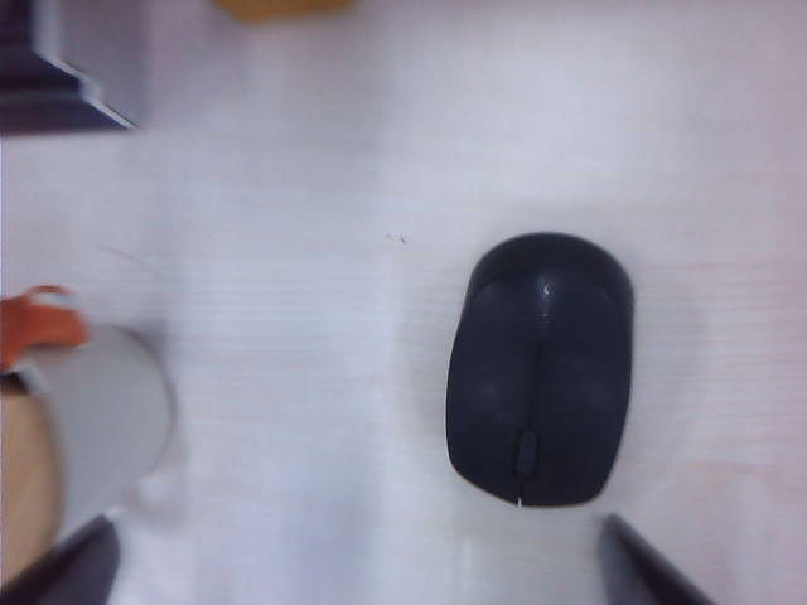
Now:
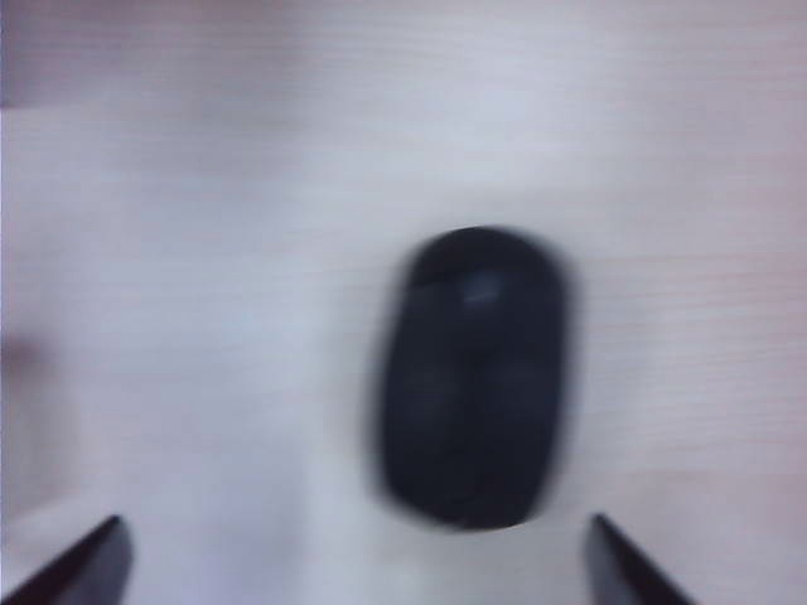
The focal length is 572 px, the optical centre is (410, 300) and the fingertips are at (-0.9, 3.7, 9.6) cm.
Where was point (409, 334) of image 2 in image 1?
[480, 326]
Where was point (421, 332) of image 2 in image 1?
[491, 324]
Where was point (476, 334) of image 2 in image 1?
[541, 327]
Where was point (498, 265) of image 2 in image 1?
[561, 265]
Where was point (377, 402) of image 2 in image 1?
[451, 386]
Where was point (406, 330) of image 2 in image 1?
[477, 322]
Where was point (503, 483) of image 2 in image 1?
[568, 463]
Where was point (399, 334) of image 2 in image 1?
[470, 326]
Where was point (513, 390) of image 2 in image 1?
[575, 379]
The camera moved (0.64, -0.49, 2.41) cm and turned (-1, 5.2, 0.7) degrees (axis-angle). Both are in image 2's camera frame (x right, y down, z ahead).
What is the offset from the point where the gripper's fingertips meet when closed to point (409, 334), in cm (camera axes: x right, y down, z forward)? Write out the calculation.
In image 1: (480, 326)
Lens distortion: small
With the camera's turn undone = (480, 326) rotated by (1, -5.2, -0.7) degrees = (428, 315)
Disparity in x = 428 - 409 = 19 px
Pixels from centre = 428 - 410 = 18 px
Depth = (focal length × move right - pixels from centre × move ahead) / disparity = (572 × 0.64 - 18 × 2.41) / 19 = (366.08 - 43.38) / 19 = 322.7 / 19 = 17.0 cm
Right of the camera = (x - centre x) × depth / focal length = (409 - 410) × 17.0 / 572 = 0.0 cm
Down from the camera = (y - centre y) × depth / focal length = (334 - 300) × 17.0 / 572 = 1.0 cm
Offset = (right, down, depth) - fingertips = (0.0, 1.0, 17.0) - (-0.9, 3.7, 9.6) = (0.9, -2.7, 7.4) cm
Between the fingers? no
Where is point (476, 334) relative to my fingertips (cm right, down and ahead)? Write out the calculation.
In image 1: (541, 327)
Lens distortion: small
With the camera's turn undone = (541, 327) rotated by (1, -5.2, -0.7) degrees = (488, 315)
Disparity in y = 315 - 334 = -19 px
Pixels from centre = 315 - 300 = 15 px
Depth = (focal length × move down - pixels from centre × move ahead) / disparity = (572 × (-0.49) - 15 × 2.41) / (-19) = (-280.28 - 36.15) / (-19) = -316.43 / (-19) = 16.7 cm
Right of the camera = (x - centre x) × depth / focal length = (476 - 410) × 16.7 / 572 = 1.9 cm
Down from the camera = (y - centre y) × depth / focal length = (334 - 300) × 16.7 / 572 = 1.0 cm
Offset = (right, down, depth) - fingertips = (1.9, 1.0, 16.7) - (-0.9, 3.7, 9.6) = (2.8, -2.7, 7.1) cm
Between the fingers? no
